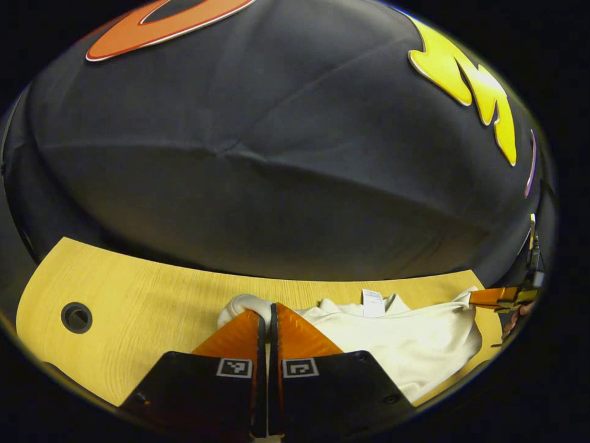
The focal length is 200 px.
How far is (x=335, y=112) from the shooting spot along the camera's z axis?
145mm

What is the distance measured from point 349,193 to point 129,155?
0.759 feet

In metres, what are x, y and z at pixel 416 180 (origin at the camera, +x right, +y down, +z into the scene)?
(0.145, -0.055, 0.197)

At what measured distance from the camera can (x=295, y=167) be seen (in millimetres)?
171

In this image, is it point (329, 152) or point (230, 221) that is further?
point (230, 221)

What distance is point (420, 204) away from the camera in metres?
0.22

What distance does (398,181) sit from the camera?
0.20 metres

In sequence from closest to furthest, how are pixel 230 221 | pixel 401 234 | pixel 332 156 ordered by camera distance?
pixel 332 156
pixel 230 221
pixel 401 234

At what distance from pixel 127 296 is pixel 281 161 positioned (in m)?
0.27

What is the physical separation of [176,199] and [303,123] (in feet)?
0.48

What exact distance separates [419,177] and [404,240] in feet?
0.35

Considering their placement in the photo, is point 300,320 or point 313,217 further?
point 313,217

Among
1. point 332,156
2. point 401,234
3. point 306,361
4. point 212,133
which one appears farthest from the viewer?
point 401,234

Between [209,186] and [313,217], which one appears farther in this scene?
[313,217]

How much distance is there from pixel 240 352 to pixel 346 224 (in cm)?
18.3

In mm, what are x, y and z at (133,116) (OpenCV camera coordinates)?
(-149, -118, 114)

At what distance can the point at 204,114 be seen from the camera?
0.13m

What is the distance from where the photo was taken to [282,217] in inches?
8.05

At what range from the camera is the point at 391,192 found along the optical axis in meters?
0.20

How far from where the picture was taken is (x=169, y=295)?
0.656 ft

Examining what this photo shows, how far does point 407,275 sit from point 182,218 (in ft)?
1.27

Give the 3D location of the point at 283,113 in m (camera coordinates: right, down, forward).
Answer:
(-0.007, -0.103, 0.142)

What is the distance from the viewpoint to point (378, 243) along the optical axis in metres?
0.25
